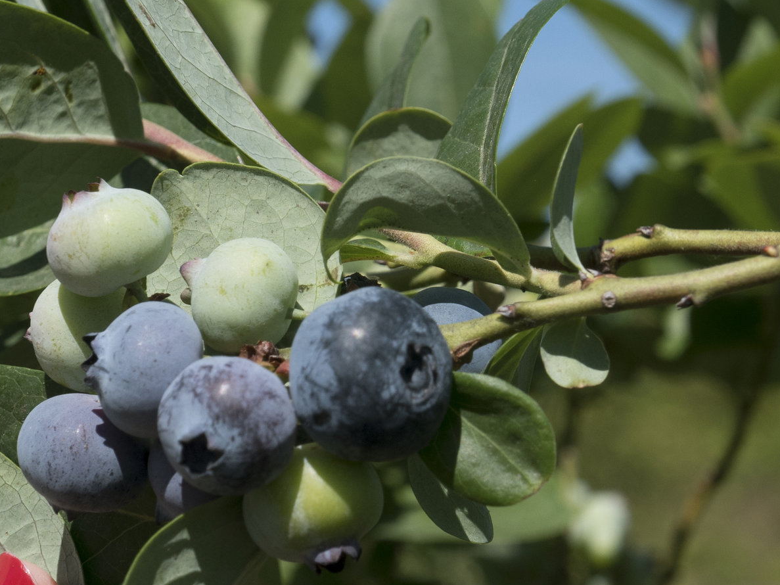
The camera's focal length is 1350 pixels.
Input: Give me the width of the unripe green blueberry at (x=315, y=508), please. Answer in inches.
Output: 0.6 in
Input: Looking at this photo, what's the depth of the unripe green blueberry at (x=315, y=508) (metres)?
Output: 0.143 m
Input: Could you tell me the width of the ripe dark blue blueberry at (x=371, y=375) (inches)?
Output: 0.7 in
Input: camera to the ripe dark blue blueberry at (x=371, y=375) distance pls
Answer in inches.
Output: 5.4 in
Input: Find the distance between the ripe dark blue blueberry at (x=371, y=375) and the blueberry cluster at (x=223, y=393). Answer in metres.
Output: 0.015 m
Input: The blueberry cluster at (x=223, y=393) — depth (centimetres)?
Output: 13.7 cm
